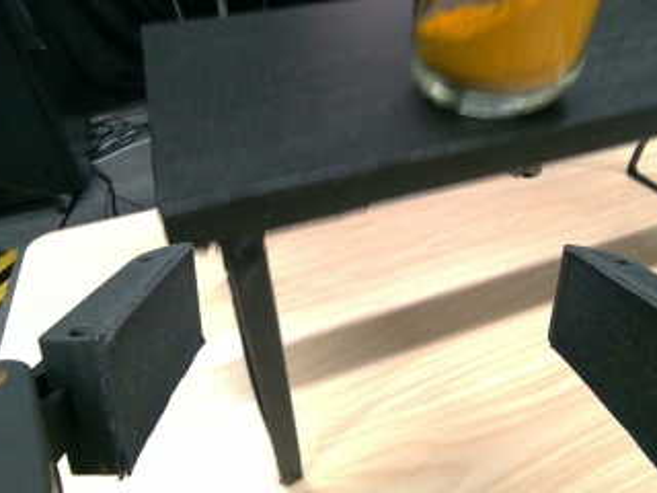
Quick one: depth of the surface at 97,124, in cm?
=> approx. 223.0 cm
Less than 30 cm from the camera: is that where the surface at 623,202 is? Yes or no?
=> no
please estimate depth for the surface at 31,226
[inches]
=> approx. 65.3 in
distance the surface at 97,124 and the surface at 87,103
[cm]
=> approx. 10.4 cm
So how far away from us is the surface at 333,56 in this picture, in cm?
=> approx. 21.0 cm
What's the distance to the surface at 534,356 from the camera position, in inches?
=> approx. 12.1 in
